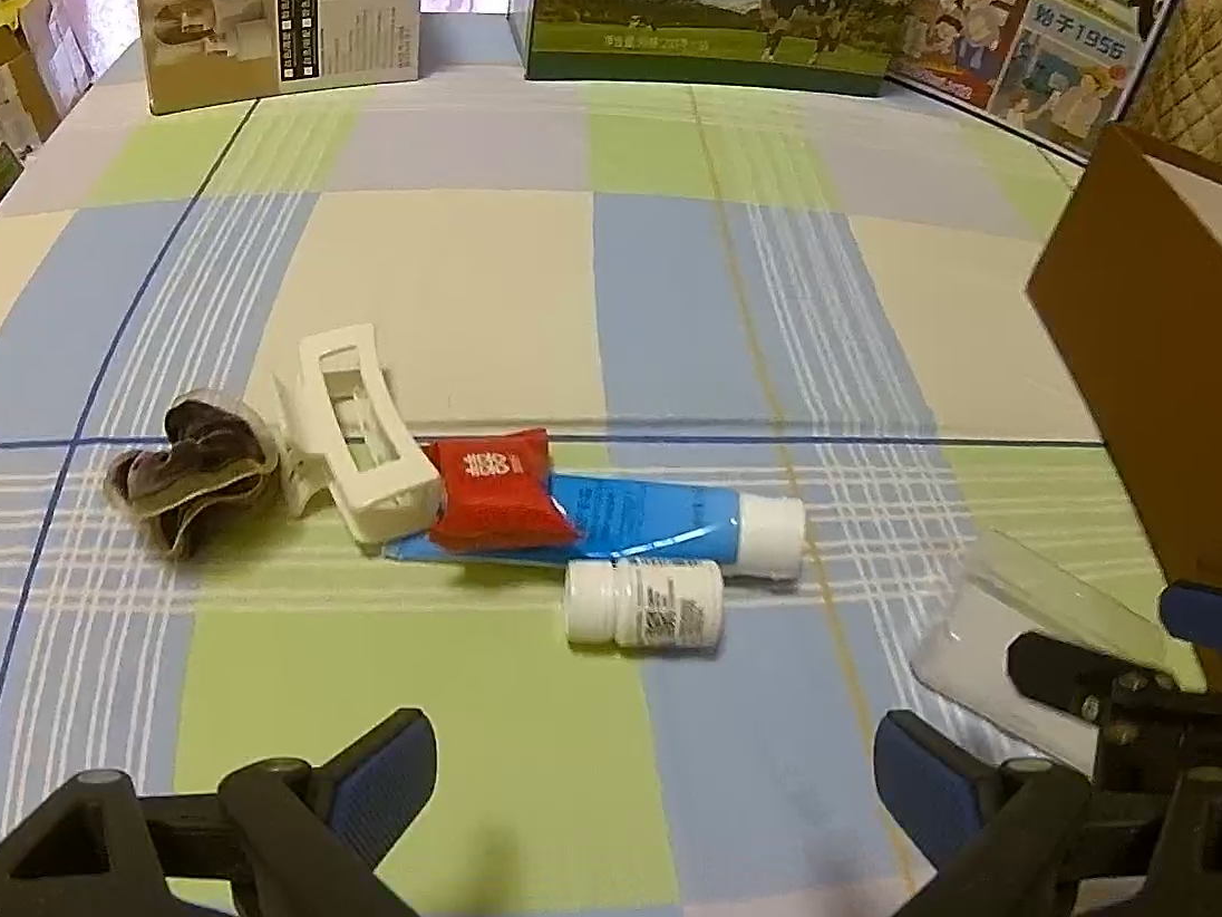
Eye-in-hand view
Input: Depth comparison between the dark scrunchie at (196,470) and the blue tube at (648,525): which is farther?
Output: The blue tube
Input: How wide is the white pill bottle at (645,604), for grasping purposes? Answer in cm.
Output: 2.8 centimeters
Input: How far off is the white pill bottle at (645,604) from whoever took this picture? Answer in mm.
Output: 250 millimeters
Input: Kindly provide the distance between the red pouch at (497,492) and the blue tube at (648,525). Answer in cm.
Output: 5.2 centimeters
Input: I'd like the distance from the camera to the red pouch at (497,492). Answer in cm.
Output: 25.6 centimeters
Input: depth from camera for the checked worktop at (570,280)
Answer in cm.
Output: 37.4 centimeters
